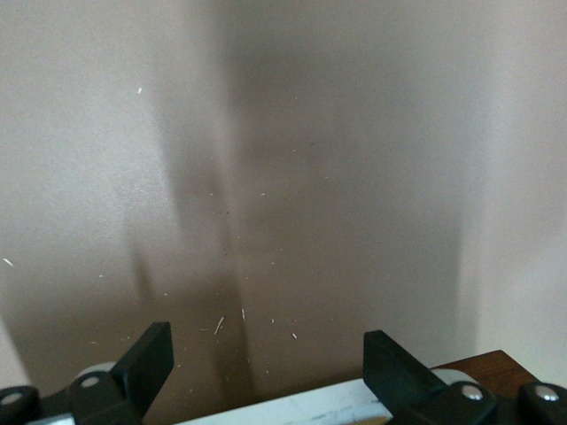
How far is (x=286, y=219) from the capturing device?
26.1cm

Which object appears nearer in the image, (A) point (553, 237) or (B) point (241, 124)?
(B) point (241, 124)

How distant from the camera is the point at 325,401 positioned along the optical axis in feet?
0.52

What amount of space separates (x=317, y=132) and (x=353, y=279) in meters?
0.13

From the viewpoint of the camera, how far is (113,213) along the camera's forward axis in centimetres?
23.3

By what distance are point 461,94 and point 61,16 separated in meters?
0.27

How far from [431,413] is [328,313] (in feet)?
0.67

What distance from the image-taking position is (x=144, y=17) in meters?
0.20

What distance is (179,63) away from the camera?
21.4 centimetres

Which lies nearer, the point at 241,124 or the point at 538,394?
the point at 538,394

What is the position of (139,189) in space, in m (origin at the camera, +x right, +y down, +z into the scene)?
(-0.099, -0.018, 0.232)

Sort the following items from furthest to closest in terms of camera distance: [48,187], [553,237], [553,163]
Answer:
[553,237] → [553,163] → [48,187]

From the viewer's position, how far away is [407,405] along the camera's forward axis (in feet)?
0.34

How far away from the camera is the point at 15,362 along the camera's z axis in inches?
9.82

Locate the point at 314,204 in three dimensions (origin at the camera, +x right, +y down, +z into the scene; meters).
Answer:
(0.021, -0.009, 0.262)

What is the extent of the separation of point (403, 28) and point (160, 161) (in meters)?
0.19

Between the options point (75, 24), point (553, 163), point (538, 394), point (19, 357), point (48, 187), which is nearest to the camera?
point (538, 394)

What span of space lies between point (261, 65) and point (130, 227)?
0.14 metres

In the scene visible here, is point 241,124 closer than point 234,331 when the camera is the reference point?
Yes

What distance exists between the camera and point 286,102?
0.771 feet

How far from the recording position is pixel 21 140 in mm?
208

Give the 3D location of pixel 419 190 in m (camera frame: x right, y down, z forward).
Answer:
(0.108, -0.021, 0.278)
